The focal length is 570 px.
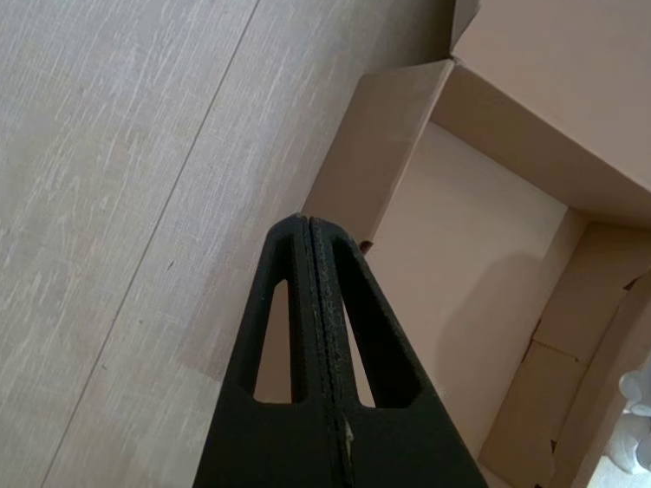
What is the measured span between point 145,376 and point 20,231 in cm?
16.3

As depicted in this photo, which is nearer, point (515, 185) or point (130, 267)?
point (130, 267)

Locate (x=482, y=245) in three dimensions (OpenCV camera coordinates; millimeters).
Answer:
(163, 2, 620)

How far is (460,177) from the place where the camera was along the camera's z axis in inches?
23.29

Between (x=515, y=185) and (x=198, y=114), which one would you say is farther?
(x=515, y=185)

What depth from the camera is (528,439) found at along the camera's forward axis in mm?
628

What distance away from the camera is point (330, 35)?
0.511 m

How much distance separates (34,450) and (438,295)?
0.412 meters

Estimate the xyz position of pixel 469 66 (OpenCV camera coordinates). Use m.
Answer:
(0.101, -0.126, 0.420)

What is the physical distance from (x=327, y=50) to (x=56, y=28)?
0.744 ft

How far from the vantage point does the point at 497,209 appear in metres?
0.620

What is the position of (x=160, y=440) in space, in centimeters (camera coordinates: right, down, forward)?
(-15.1, 18.1, 50.0)

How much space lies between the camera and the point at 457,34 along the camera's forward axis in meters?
0.409

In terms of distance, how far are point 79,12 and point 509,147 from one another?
0.392 meters

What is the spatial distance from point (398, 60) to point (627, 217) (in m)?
0.289

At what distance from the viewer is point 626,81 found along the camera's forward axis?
541 millimetres

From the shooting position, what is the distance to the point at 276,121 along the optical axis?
0.501m

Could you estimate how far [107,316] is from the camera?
46.3 cm

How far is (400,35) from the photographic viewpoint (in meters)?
0.541

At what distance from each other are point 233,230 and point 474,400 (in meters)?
0.347
